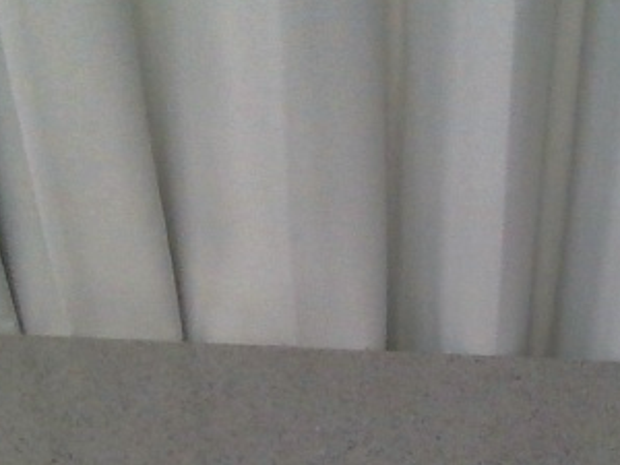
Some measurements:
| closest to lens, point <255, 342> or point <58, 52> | Point <58, 52> |
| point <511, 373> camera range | 64.5cm |
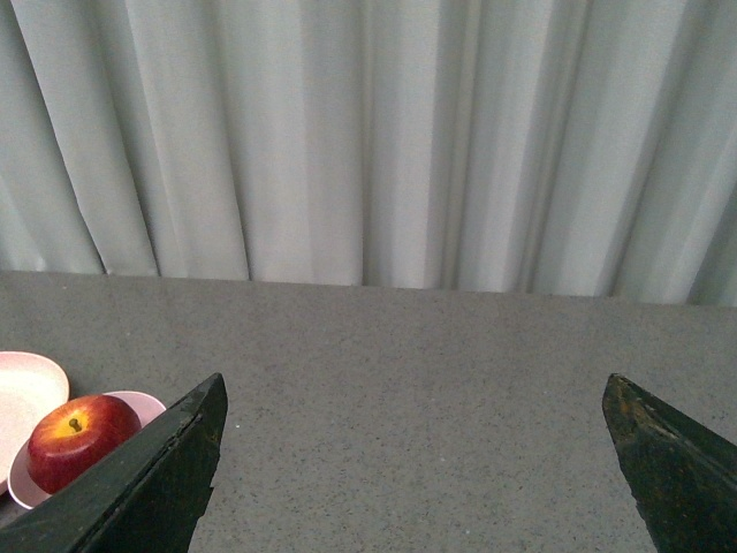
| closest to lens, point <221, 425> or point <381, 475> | Point <221, 425> |
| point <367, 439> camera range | 44.8cm |
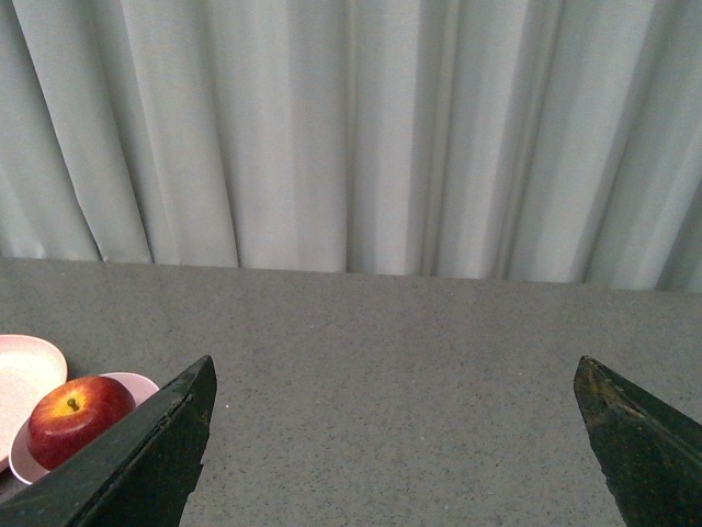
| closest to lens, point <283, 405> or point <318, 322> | Point <283, 405> |
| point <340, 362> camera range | 51.7cm |
